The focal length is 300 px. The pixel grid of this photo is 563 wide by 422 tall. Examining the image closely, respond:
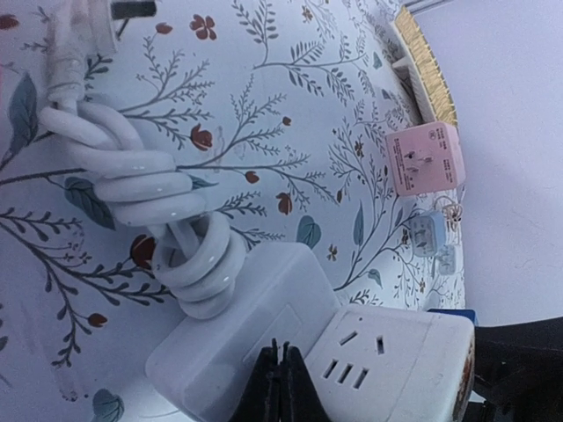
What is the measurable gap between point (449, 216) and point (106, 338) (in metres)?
0.46

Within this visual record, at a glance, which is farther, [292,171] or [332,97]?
[332,97]

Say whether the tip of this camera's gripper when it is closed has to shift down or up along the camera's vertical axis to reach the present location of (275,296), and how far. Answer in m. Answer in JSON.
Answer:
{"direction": "up", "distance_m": 0.021}

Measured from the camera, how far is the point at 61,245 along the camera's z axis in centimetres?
7.9

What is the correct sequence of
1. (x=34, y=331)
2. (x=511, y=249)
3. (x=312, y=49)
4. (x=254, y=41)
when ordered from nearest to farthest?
1. (x=34, y=331)
2. (x=254, y=41)
3. (x=312, y=49)
4. (x=511, y=249)

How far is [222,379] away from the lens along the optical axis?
8.2 cm

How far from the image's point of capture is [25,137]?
7.2 cm

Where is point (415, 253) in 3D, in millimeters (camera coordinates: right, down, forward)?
(138, 47, 280)

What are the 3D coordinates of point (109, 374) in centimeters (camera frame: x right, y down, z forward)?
(-6.0, 5.9, 8.3)

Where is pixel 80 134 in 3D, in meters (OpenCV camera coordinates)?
(-0.055, -0.020, 0.069)

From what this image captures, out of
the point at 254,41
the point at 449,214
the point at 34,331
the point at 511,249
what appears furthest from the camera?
the point at 511,249

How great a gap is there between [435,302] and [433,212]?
13.4 centimetres

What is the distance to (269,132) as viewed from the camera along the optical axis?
0.15 m

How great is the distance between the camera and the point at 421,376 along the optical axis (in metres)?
0.07

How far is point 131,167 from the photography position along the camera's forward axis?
2.87 inches

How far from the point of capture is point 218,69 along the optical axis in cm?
13.3

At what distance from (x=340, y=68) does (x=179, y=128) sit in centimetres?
15.9

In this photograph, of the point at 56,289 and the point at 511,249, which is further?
the point at 511,249

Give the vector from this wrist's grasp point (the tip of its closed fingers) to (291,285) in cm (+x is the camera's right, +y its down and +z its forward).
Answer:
(0.4, -2.3, 1.3)

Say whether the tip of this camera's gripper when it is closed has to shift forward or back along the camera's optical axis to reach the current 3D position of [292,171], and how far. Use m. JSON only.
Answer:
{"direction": "forward", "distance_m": 0.069}

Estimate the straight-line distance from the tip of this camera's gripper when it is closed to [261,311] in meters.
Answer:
0.02

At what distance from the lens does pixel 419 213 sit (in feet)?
1.01

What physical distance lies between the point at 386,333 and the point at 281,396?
46 mm

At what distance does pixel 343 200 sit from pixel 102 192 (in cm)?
15.3

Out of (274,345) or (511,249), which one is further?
(511,249)

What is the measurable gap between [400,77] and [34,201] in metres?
0.38

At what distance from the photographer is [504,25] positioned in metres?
0.40
